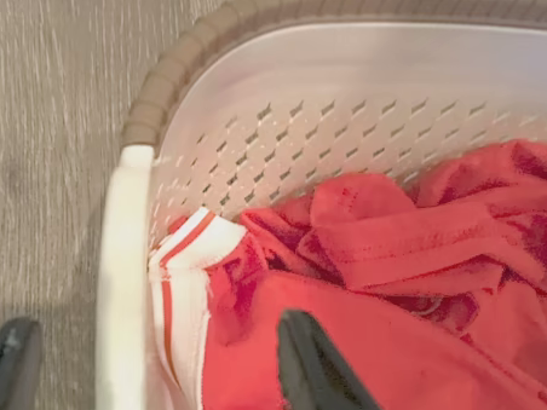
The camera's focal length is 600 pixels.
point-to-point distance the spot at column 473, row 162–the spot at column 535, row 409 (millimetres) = 106
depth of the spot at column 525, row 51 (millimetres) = 225
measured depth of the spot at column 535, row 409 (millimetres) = 248
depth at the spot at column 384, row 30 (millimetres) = 202
